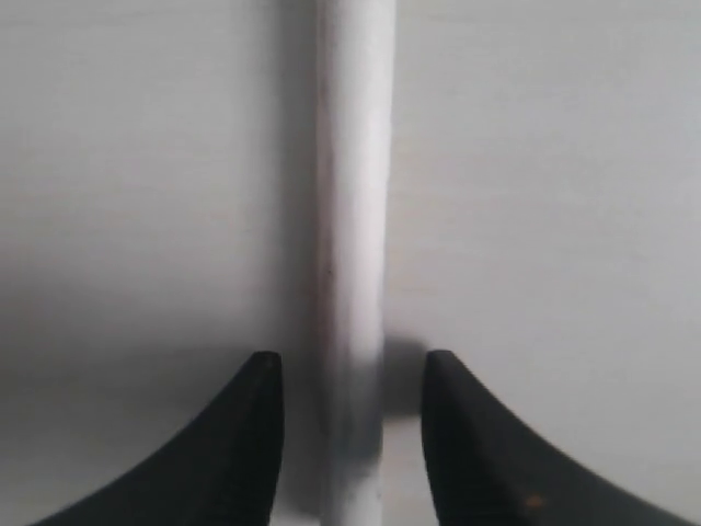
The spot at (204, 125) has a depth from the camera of 12 centimeters.
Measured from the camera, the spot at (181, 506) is 6 centimeters away.
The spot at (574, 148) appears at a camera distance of 12 centimeters.
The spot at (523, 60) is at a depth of 11 centimeters.
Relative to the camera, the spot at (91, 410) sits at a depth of 13 centimeters.
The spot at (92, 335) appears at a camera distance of 13 centimeters.
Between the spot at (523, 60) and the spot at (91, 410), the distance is 13 centimeters.
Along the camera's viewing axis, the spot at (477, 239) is 12 centimeters out.
